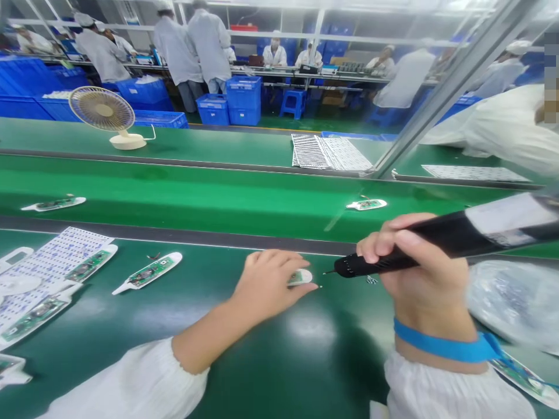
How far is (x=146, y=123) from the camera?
168.3 cm

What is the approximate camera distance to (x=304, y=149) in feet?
2.27

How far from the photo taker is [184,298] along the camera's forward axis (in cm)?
29.8

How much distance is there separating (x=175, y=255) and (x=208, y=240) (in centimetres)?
6.8

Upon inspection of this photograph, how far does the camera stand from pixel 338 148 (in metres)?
0.75

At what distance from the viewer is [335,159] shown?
675 millimetres

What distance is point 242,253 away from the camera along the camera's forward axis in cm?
36.4

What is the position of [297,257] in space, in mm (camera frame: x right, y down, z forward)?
(29, 107, 306)

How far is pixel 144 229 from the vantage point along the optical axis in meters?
0.38

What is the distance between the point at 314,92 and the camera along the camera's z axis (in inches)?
136.20

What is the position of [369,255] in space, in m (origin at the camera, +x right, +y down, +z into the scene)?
(0.094, 0.064, 0.197)

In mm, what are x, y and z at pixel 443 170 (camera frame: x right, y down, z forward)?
(599, -190, 701)

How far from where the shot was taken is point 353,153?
2.387 feet
